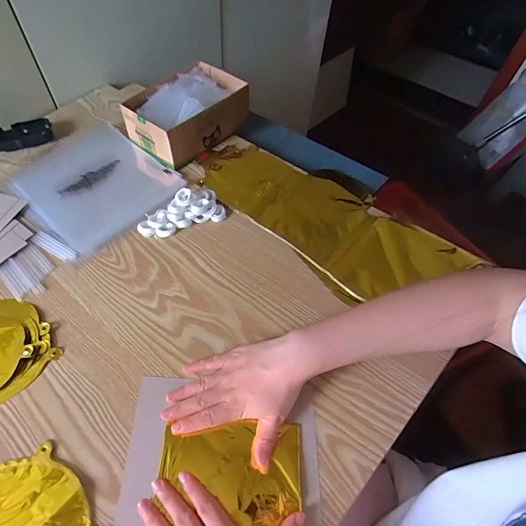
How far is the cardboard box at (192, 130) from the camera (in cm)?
58.6
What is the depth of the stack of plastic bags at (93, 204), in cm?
55.9
